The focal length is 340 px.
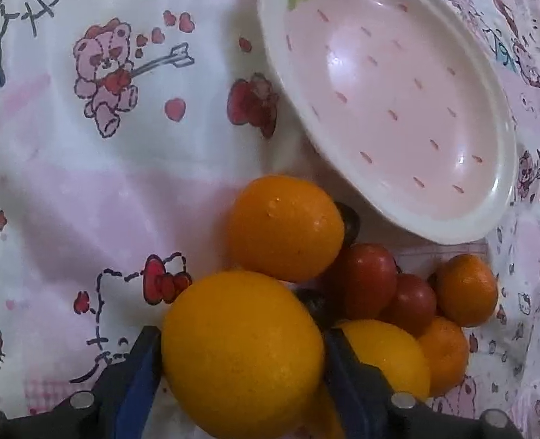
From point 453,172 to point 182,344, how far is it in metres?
0.193

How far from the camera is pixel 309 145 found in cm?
15.9

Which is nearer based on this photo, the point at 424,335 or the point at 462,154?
the point at 424,335

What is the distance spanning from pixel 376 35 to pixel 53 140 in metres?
0.198

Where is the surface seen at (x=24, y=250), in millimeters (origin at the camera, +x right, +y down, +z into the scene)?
(-88, 9, 97)

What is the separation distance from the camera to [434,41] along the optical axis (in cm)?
20.8

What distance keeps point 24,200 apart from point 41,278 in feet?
0.097

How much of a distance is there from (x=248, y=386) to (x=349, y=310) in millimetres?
73

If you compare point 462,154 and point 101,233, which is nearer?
point 101,233

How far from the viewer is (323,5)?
6.89 inches

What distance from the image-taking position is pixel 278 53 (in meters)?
0.134

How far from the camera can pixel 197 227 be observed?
0.432 feet

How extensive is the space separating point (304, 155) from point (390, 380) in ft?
0.348

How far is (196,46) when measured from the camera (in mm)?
134

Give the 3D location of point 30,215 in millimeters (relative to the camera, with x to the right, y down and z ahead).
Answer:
(-84, -3, 96)

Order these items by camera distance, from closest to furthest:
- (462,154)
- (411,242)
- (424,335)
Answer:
(424,335), (411,242), (462,154)

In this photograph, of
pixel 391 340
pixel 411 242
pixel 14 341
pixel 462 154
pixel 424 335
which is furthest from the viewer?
pixel 462 154

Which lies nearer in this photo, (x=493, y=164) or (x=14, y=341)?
(x=14, y=341)

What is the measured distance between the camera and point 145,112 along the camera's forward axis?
121 mm

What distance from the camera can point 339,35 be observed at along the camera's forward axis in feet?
0.593

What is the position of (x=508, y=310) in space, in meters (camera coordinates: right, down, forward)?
(0.177, 0.061, 0.195)

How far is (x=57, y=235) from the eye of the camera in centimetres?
10.2

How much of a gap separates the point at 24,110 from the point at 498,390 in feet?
1.043
